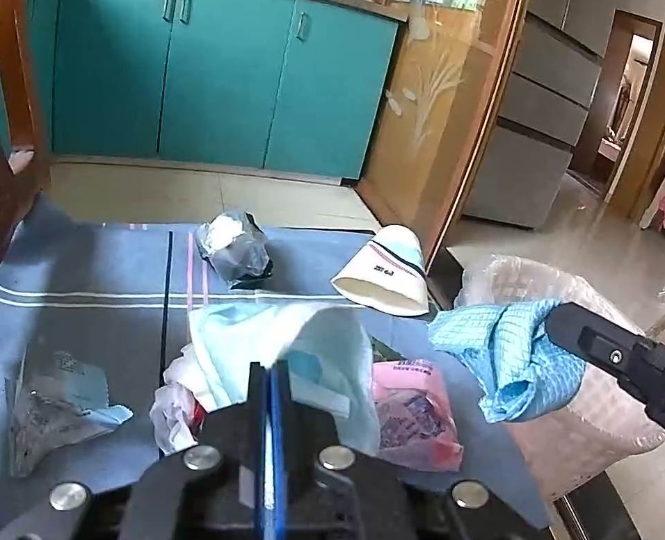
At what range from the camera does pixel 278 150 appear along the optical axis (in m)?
1.63

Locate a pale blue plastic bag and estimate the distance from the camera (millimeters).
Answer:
(325,349), 137 millimeters

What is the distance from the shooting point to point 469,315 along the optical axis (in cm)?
19.9

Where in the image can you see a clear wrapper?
(53, 412)

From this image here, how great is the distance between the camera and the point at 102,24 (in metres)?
1.12

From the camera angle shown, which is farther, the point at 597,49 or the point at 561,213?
the point at 561,213

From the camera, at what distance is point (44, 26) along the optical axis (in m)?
0.94

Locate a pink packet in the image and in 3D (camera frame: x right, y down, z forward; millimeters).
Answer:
(412, 419), at (50, 90, 246)

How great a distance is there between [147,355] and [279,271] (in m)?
0.16

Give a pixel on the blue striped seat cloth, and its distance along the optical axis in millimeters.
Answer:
(88, 308), 311 millimeters

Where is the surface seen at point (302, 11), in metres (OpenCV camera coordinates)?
(-0.076, -0.925, 1.331)

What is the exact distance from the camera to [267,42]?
1.36m

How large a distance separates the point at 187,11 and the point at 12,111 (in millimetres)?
1190

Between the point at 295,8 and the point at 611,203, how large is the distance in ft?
12.35

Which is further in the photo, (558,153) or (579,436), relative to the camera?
(558,153)

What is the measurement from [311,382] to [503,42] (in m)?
1.18

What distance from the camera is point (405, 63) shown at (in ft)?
4.88

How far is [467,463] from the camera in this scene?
0.28 meters

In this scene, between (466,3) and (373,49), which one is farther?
(373,49)

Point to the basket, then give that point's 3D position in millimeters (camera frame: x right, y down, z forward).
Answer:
(596, 433), at (213, 125, 272)

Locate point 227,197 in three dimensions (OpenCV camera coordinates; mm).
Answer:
(-370, -258, 1468)

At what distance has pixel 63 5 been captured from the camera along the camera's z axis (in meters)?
1.02
